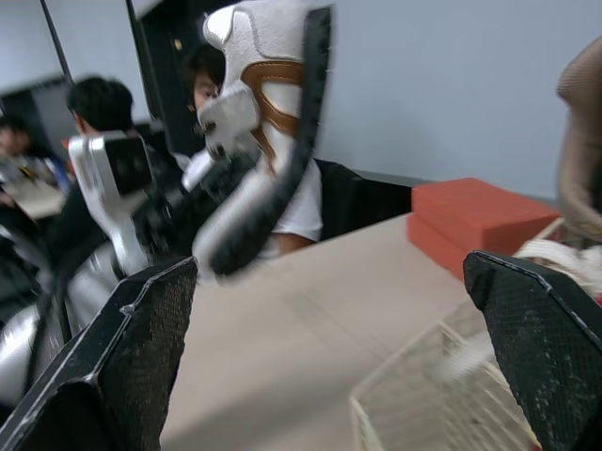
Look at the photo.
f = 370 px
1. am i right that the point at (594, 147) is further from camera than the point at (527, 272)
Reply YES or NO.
YES
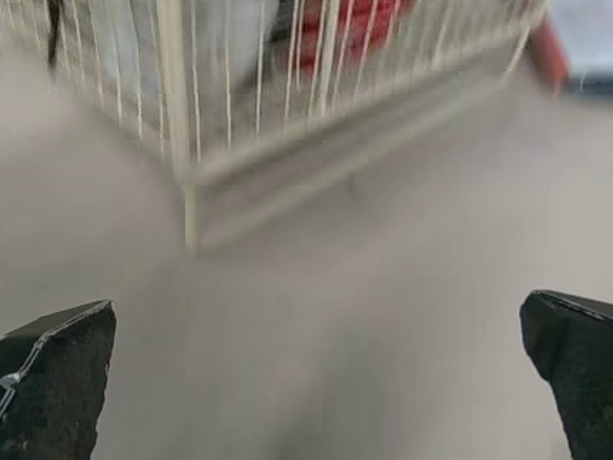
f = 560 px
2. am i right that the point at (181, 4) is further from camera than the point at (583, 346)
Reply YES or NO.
YES
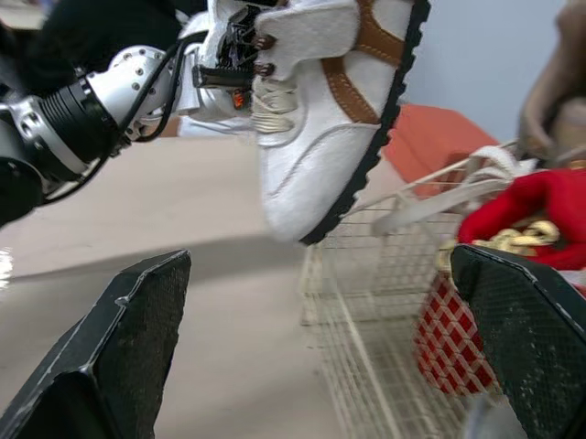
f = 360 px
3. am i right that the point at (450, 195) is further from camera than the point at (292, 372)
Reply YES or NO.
NO
